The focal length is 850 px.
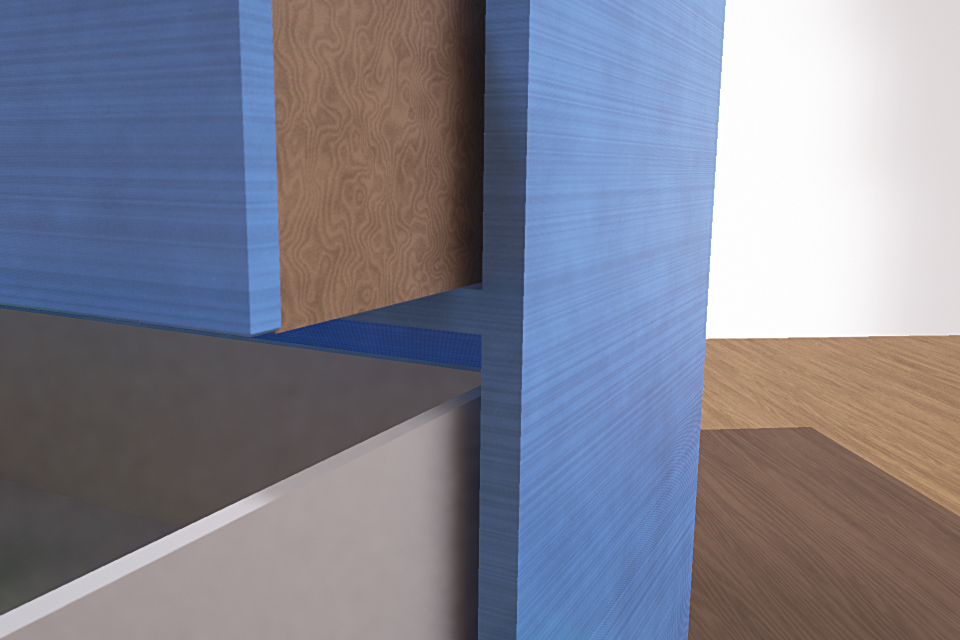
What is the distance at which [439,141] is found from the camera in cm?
30.4

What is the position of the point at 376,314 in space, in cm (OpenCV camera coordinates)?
(-4.2, -0.2, 34.5)

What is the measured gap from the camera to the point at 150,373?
493mm

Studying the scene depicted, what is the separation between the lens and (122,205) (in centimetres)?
23.7

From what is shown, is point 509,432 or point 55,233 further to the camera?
point 509,432

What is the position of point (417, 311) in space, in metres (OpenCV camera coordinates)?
(-0.025, -0.003, 0.336)

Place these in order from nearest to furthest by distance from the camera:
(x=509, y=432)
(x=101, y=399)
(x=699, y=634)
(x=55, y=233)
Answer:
(x=55, y=233), (x=509, y=432), (x=101, y=399), (x=699, y=634)

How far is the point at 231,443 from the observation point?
47.2 cm

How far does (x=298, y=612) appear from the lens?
0.837 feet

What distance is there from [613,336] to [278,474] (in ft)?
0.637

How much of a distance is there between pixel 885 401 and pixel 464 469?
4090 millimetres

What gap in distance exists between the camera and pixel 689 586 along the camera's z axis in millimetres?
633

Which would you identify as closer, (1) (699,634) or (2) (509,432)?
(2) (509,432)

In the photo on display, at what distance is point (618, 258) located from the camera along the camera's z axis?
40.9 cm

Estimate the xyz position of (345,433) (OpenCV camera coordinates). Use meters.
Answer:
(-0.068, 0.058, 0.434)

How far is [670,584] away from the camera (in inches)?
22.64

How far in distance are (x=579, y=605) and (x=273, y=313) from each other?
245 millimetres

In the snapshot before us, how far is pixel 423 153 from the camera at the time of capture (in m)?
0.295

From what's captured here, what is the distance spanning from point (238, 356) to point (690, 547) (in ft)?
1.176

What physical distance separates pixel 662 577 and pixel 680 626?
89 mm

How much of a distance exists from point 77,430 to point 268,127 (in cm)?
38.4

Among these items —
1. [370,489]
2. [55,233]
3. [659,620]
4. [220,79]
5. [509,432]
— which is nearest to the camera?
[220,79]

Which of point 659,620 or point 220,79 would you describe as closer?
point 220,79
